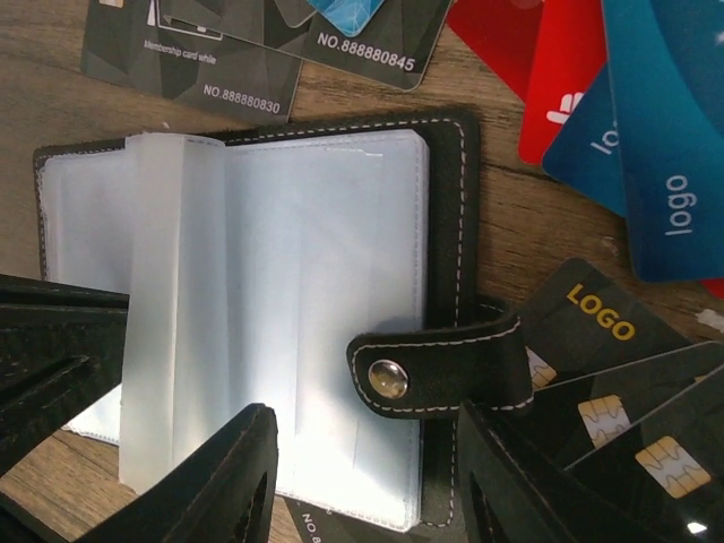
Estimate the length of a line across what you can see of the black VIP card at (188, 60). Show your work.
Actual size ≈ 2.2 cm
Endpoints: (177, 100), (198, 27)
Size in pixels = √((198 − 177)² + (100 − 27)²) = 76 px
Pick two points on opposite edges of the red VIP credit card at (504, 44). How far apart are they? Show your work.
Actual size ≈ 1.7 cm
Endpoints: (458, 35), (534, 50)
Size in pixels = √((534 − 458)² + (50 − 35)²) = 77 px
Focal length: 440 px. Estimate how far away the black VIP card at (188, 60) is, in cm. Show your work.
Depth = focal length × actual size ÷ size in pixels = 440 × 2.2 ÷ 76 = 12.7 cm
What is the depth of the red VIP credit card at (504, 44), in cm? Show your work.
Depth = focal length × actual size ÷ size in pixels = 440 × 1.7 ÷ 77 = 9.7 cm
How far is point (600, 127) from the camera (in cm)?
9.0
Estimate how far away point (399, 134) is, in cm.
10.0
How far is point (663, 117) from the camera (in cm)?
8.5
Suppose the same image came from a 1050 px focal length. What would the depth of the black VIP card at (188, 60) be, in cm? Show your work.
Depth = focal length × actual size ÷ size in pixels = 1050 × 2.2 ÷ 76 = 30.4 cm
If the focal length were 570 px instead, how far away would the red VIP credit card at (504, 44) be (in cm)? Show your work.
Depth = focal length × actual size ÷ size in pixels = 570 × 1.7 ÷ 77 = 12.6 cm
